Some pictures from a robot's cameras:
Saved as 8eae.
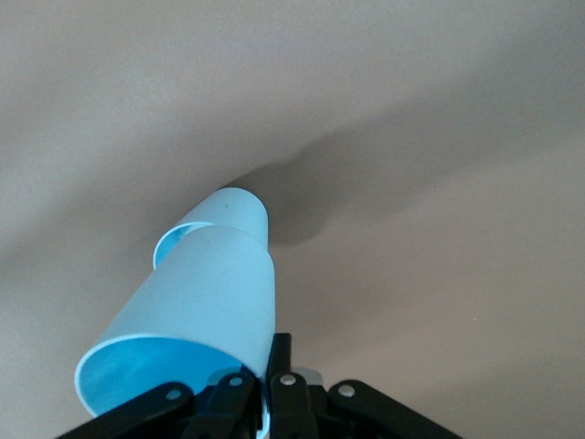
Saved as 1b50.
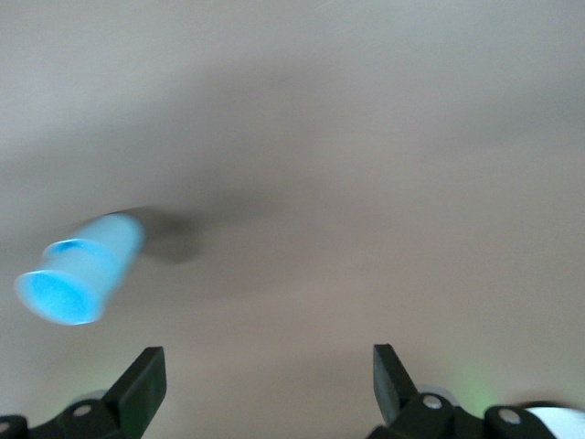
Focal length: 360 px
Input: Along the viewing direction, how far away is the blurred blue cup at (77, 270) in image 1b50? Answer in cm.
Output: It's 32.6 cm away.
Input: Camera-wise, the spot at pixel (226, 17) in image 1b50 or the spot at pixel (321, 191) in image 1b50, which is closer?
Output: The spot at pixel (226, 17) in image 1b50 is closer to the camera.
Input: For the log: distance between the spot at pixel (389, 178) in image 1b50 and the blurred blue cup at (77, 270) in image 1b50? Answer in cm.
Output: 33.2 cm
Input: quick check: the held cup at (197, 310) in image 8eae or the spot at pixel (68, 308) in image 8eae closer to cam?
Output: The held cup at (197, 310) in image 8eae is the nearer one.
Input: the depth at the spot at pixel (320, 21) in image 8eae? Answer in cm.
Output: Maybe 23.3 cm.
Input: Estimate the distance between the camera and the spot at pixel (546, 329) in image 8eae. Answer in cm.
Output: Looks like 34.4 cm.
